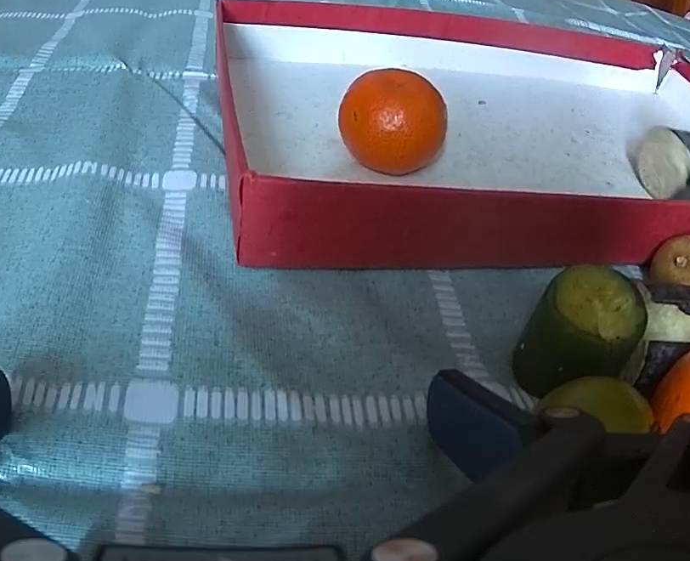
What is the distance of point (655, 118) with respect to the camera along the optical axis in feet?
1.202

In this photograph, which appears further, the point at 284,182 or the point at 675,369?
the point at 284,182

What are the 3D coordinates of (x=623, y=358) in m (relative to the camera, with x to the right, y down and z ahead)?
(0.076, 0.022, 0.158)

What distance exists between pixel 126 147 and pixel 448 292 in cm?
14.0

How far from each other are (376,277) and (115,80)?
0.583ft

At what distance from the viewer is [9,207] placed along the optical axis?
7.87 inches

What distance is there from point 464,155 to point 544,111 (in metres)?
0.090

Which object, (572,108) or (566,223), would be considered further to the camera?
(572,108)

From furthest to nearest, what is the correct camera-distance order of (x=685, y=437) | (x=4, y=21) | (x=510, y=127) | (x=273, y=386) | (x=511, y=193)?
(x=4, y=21)
(x=510, y=127)
(x=511, y=193)
(x=273, y=386)
(x=685, y=437)

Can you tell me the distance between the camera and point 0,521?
0.207 ft

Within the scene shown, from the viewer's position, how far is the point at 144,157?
0.784 ft

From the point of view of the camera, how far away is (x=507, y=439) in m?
0.110

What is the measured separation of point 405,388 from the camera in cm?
17.1

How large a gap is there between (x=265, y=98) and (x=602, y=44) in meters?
0.238

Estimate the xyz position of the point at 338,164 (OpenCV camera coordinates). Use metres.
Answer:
(-0.002, -0.047, 0.253)

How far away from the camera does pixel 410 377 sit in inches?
6.82

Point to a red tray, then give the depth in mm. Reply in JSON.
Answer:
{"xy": [535, 227], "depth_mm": 206}

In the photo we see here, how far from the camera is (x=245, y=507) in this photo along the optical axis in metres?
0.135
